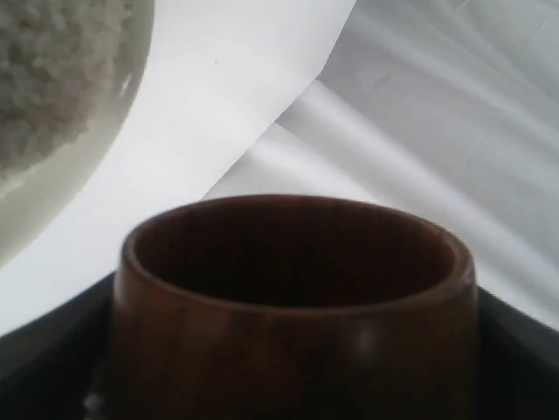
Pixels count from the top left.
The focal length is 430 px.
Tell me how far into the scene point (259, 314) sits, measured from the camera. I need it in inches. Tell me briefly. Point (259, 314) is at a depth of 2.6 inches.
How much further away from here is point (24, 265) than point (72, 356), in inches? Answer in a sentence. In this image, point (24, 265) is behind point (72, 356) by roughly 7.7 inches.
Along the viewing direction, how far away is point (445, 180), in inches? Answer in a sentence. The distance between the camera and point (445, 180) comes out to 29.8 inches.
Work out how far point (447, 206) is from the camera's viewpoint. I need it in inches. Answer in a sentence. In this image, the depth of point (447, 206) is roughly 28.8 inches.
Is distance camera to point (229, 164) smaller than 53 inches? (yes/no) Yes.
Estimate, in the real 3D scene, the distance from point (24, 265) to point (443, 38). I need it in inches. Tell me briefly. The distance separating point (24, 265) and point (443, 38) is roughly 32.1 inches.
